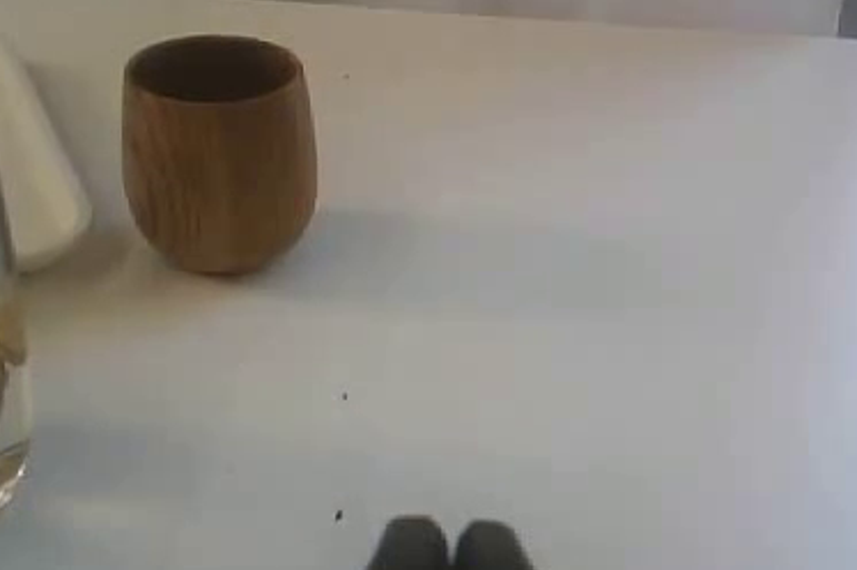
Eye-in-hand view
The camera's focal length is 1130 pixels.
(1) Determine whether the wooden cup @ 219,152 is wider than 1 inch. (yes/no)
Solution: Yes
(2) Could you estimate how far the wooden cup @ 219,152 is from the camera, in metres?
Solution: 0.419
